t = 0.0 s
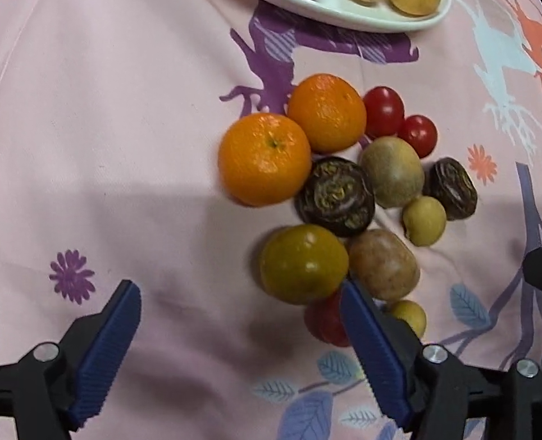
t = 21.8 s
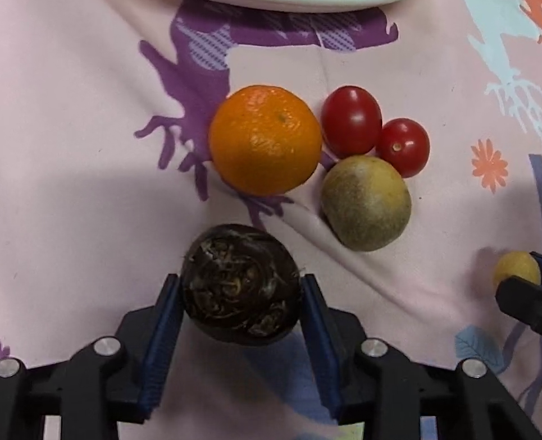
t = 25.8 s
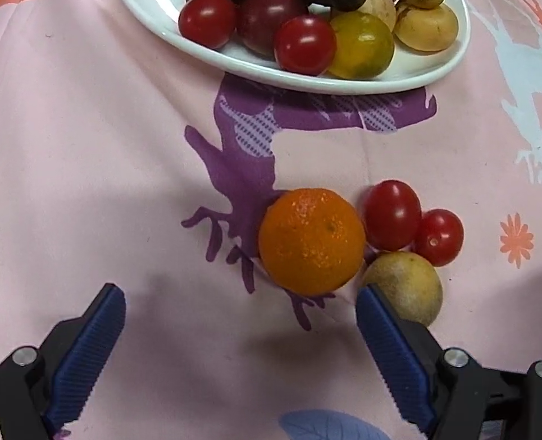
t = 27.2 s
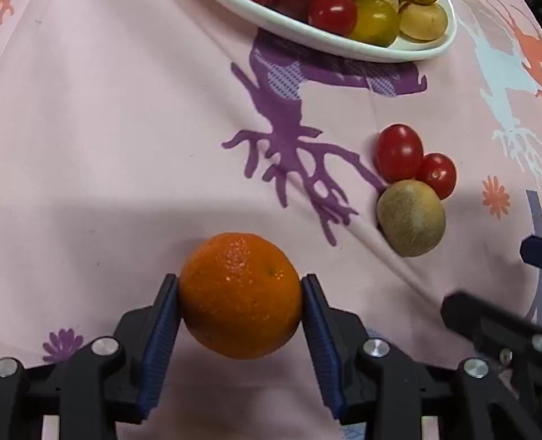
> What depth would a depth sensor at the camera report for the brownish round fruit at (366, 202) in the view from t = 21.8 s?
approx. 13.2 cm
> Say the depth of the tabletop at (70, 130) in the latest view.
approx. 15.3 cm
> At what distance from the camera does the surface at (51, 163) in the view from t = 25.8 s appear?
approx. 15.5 cm
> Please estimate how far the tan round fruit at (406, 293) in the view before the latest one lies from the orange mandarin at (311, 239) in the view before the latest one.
approx. 4.9 cm
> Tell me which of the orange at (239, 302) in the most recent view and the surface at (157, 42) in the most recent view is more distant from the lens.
the surface at (157, 42) in the most recent view
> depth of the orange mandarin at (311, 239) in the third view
approx. 13.1 cm
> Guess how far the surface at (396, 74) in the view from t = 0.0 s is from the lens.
approx. 23.1 cm
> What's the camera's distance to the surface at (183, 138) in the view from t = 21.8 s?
approx. 14.8 cm
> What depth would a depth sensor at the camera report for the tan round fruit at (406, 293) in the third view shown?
approx. 13.7 cm
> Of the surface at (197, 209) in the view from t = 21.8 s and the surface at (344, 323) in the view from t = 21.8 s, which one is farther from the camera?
the surface at (197, 209) in the view from t = 21.8 s
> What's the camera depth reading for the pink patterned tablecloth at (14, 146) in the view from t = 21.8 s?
approx. 13.1 cm
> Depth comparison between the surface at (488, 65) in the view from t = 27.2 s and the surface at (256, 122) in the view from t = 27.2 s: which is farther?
the surface at (488, 65) in the view from t = 27.2 s
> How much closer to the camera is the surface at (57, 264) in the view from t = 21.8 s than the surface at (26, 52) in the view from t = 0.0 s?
3.7 cm
